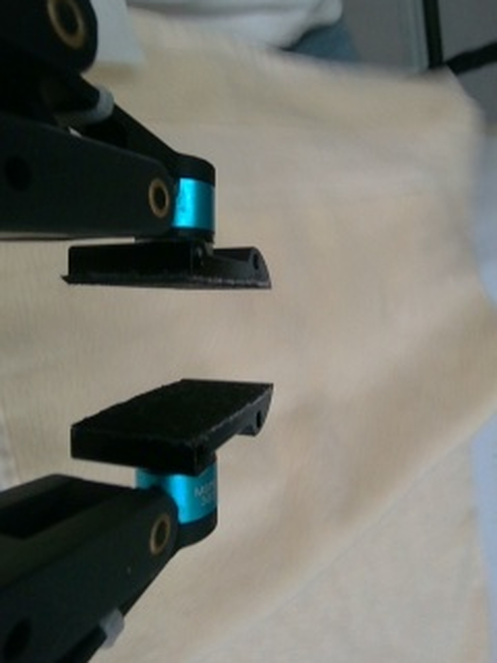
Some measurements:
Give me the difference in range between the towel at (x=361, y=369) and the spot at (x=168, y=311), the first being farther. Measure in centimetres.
about 8.5 centimetres
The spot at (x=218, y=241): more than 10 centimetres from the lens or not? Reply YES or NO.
YES
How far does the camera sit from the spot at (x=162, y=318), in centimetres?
about 22.9 centimetres
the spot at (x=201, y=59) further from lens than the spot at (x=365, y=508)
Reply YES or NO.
NO
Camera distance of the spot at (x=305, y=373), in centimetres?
about 28.7 centimetres
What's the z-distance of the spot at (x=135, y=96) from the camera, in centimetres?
about 20.8 centimetres
